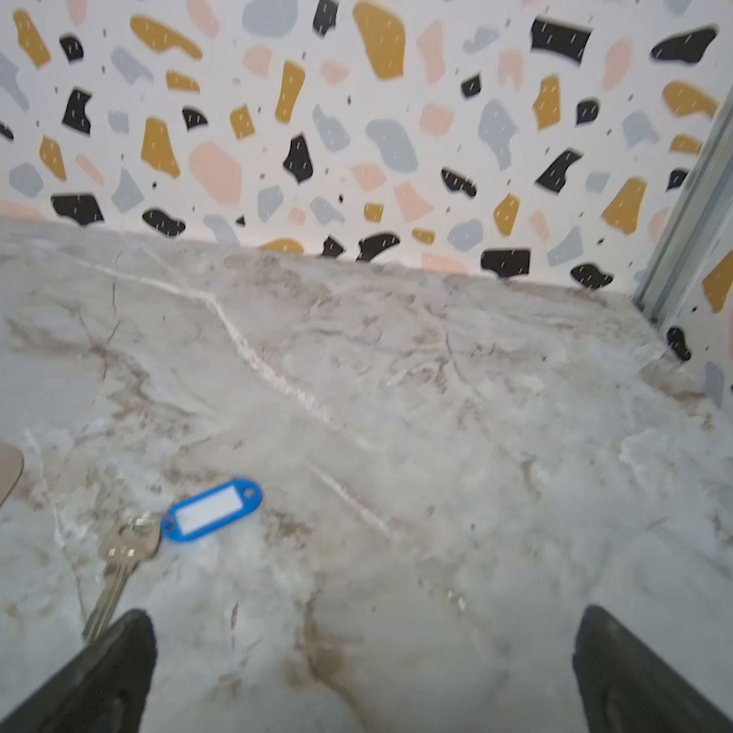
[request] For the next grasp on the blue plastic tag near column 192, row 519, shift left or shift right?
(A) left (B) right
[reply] (A)
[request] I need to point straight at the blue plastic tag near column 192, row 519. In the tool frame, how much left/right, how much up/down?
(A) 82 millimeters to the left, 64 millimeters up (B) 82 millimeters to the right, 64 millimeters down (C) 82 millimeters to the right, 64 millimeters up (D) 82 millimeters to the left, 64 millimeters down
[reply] (D)
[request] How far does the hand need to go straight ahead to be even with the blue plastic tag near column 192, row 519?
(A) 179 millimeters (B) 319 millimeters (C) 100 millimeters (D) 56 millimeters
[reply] (C)
